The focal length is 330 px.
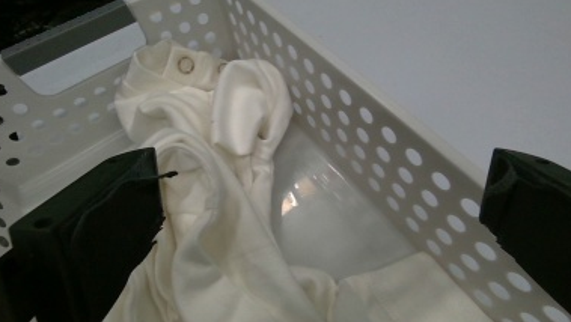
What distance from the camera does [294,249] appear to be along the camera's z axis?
19.6 cm

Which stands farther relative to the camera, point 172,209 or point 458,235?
point 172,209

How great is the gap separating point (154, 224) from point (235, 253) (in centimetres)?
7.8

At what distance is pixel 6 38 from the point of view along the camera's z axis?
4.402 ft

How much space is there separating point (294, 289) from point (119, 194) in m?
0.10

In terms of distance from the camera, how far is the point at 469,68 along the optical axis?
0.25 m

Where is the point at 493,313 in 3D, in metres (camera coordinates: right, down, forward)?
(0.098, 0.072, 0.152)

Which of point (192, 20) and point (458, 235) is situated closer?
point (458, 235)

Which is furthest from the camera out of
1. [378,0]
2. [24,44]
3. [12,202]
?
[378,0]

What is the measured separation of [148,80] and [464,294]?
0.772ft

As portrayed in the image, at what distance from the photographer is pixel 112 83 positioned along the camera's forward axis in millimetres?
232

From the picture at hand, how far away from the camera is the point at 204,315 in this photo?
147 mm

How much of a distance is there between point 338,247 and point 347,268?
13 mm

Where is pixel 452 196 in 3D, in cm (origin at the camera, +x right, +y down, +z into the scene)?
(6.9, 1.5, 13.3)

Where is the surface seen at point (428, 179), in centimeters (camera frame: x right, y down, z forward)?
(6.3, 0.8, 14.1)

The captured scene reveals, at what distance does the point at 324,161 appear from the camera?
0.22 meters

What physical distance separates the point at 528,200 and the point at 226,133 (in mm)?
150

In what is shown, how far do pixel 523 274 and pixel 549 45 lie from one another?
0.23 m

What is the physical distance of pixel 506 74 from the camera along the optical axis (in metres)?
0.24

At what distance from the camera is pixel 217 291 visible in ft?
0.50

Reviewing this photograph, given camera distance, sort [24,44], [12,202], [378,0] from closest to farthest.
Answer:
[24,44] → [12,202] → [378,0]

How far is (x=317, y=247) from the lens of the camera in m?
0.19

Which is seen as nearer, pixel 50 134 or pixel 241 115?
pixel 241 115
